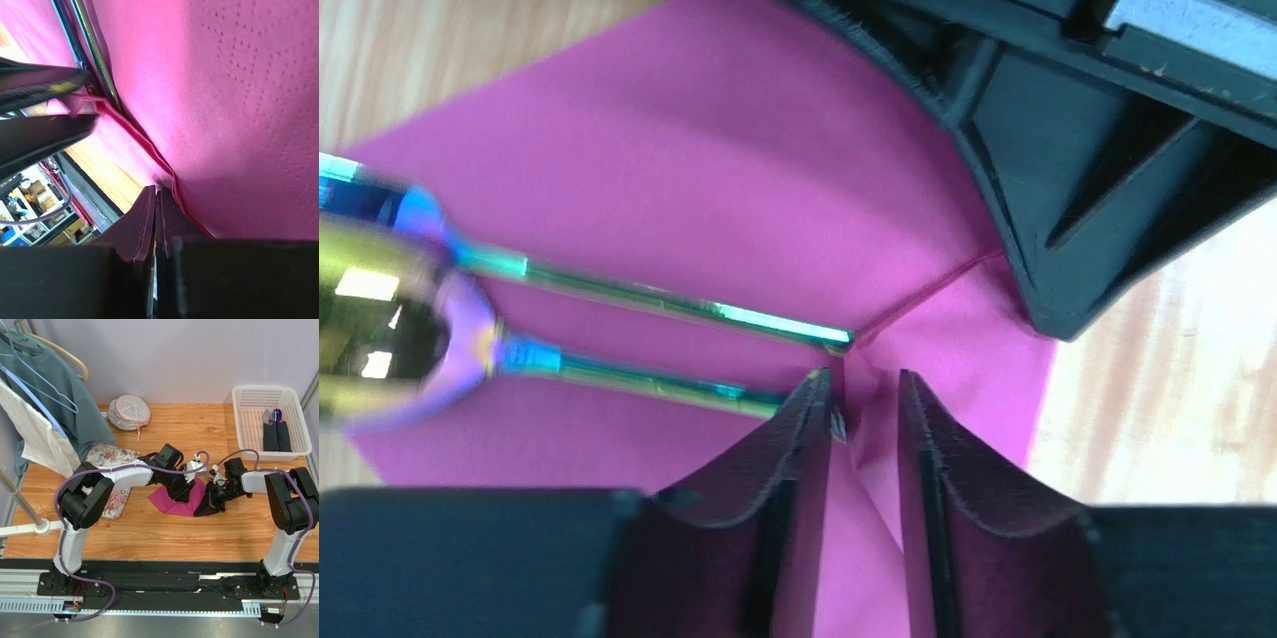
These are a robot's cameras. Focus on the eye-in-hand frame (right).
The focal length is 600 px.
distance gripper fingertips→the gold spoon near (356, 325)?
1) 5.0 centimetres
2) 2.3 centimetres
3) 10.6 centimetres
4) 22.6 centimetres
3)
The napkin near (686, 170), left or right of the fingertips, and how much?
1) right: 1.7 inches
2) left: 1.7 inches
2)
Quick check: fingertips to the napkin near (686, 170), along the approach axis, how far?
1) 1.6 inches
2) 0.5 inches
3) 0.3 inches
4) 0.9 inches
1)
